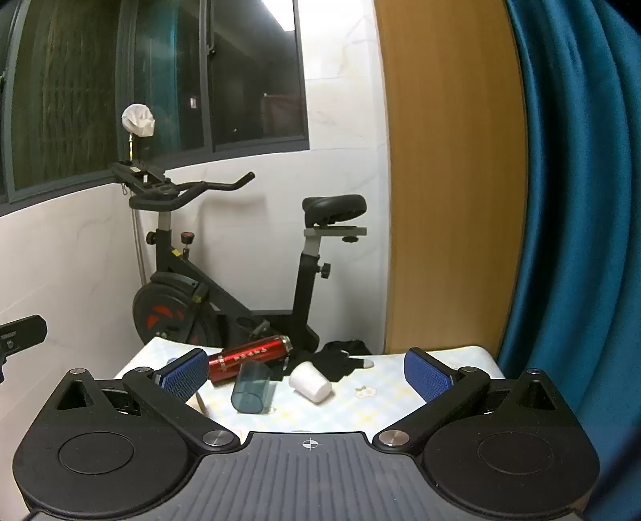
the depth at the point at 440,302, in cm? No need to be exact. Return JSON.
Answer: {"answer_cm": 62}
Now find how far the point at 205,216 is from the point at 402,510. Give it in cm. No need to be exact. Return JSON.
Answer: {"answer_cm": 137}
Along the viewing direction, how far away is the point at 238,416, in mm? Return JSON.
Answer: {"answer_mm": 519}
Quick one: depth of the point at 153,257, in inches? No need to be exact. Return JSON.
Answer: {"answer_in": 54}
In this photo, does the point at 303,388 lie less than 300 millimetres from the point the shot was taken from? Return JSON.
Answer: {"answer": false}
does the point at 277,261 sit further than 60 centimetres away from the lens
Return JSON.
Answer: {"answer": true}
